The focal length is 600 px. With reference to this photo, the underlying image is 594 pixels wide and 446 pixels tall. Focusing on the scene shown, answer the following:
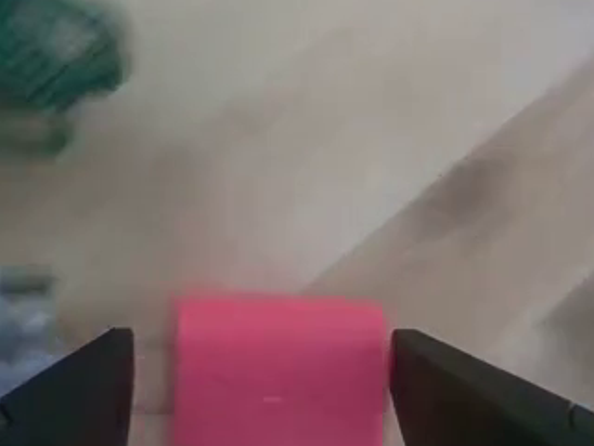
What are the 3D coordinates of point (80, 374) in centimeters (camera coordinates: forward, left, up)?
(7.9, 3.0, -2.1)

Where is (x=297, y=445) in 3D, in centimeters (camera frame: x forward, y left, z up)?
(10.7, 0.0, -3.9)

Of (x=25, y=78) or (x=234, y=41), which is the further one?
(x=234, y=41)

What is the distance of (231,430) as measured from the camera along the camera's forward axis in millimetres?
104

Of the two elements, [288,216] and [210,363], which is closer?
[210,363]

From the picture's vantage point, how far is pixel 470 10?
0.155 meters

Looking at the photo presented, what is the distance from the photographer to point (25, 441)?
0.197 feet

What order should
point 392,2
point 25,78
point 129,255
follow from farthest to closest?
point 392,2 → point 129,255 → point 25,78

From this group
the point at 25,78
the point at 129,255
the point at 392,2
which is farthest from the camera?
the point at 392,2

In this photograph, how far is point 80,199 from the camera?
12.7 centimetres

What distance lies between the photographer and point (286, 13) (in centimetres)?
14.3

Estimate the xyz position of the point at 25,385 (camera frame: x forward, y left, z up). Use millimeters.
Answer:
(75, 36, -22)

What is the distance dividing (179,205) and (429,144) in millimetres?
62

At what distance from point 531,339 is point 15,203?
0.412ft

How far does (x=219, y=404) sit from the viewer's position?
103mm

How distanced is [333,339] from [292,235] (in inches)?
1.47

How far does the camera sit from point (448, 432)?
3.47 inches

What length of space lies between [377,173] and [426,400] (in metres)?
0.065

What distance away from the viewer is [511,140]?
0.156 metres

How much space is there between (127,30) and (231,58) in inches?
0.95

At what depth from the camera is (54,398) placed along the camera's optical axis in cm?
7.1

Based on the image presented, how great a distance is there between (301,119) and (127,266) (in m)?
0.052
